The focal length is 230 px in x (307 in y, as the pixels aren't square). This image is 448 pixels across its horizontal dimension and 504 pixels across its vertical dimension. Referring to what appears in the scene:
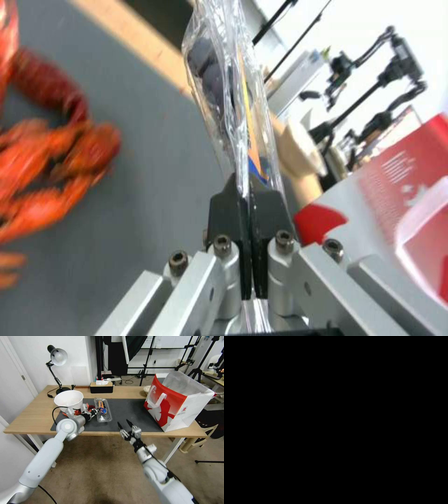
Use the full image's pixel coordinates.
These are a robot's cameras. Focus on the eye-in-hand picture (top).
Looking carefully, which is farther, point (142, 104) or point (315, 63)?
point (315, 63)

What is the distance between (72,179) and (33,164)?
26 mm

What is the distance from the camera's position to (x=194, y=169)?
328mm

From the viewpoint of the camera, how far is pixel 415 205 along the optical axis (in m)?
0.357

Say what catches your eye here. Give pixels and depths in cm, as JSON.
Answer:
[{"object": "container", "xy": [224, 84], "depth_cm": 13.4}]

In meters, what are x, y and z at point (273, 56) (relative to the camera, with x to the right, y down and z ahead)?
(0.706, -1.204, 3.214)

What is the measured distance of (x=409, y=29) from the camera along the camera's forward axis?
8.730 ft

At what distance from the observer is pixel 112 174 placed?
22.5 cm

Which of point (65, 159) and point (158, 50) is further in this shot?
point (158, 50)

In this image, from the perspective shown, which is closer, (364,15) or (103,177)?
(103,177)

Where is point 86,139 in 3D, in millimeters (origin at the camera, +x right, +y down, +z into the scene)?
(-114, -20, 189)

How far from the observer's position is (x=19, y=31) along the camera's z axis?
8.74 inches

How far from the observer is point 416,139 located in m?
0.388

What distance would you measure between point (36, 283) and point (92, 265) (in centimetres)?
3.5

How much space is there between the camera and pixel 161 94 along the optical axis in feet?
1.166

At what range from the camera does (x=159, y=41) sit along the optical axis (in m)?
0.433

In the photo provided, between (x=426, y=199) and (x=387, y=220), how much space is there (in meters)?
0.057

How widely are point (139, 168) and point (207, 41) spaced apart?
15.3 cm
